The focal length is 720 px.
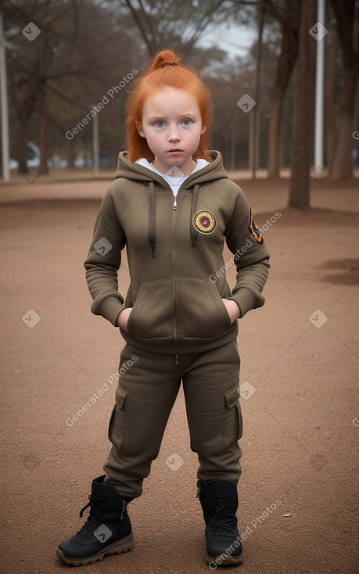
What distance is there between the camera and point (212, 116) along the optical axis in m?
2.59

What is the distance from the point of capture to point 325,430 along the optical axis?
366 centimetres

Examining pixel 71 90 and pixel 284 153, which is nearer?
pixel 71 90

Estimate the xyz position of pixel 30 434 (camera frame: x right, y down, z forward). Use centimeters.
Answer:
(-75, 74, 362)

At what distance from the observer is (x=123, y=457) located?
2461mm

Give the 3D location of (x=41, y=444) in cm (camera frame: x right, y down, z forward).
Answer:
(-68, 77, 350)

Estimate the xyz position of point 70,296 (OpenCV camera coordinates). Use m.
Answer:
(-1.08, 0.10, 7.05)

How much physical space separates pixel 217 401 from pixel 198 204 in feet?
2.18

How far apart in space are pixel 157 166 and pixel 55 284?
5.40 metres

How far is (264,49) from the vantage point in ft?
125

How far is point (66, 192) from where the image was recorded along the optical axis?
23484 mm

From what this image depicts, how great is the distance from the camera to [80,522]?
276 cm

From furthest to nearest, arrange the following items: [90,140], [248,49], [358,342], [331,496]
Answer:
1. [90,140]
2. [248,49]
3. [358,342]
4. [331,496]

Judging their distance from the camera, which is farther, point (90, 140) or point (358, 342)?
point (90, 140)

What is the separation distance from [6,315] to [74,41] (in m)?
21.4

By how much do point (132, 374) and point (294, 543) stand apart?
0.88 m

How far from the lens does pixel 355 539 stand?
8.59ft

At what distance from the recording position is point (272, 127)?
2420 cm

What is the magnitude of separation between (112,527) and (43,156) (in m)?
38.2

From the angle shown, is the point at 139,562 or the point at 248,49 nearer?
the point at 139,562

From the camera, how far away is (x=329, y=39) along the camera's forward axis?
3412 cm

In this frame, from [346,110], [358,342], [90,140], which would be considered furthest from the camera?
[90,140]

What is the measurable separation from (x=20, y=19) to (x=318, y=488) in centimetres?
2306
